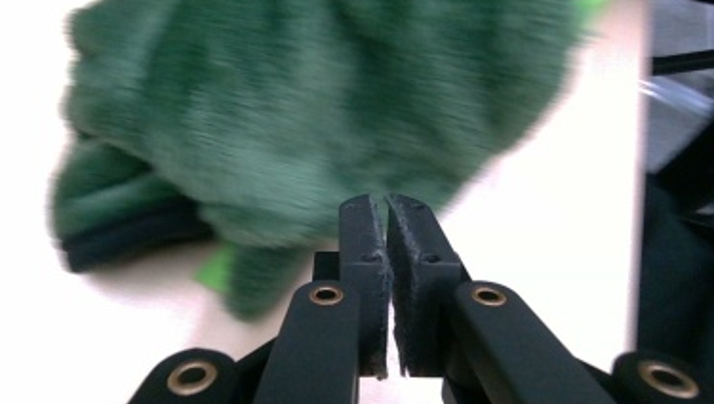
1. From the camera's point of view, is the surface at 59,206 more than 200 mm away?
no
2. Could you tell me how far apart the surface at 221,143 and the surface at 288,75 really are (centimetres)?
2.7 cm
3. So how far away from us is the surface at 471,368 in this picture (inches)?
2.7 in
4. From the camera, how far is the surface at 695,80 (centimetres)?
139.9 cm
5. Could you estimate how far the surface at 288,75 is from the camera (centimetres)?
11.7 cm
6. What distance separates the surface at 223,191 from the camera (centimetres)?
11.9 cm
